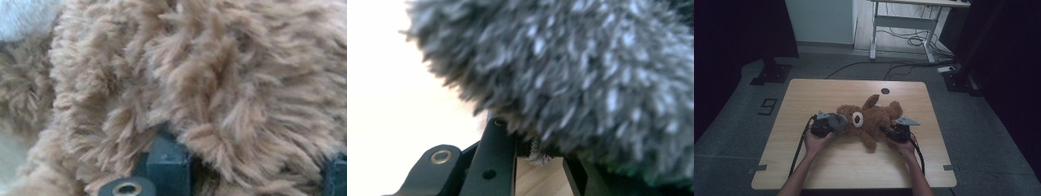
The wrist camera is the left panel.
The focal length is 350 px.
The distance between the camera and the thick brown furry limb at pixel [251, 187] comes out to 0.075 m.
The distance between the camera and the surface at [214, 70] comes out to 0.079 m.
The distance between the camera and the surface at [249, 187] comes out to 0.075 m.
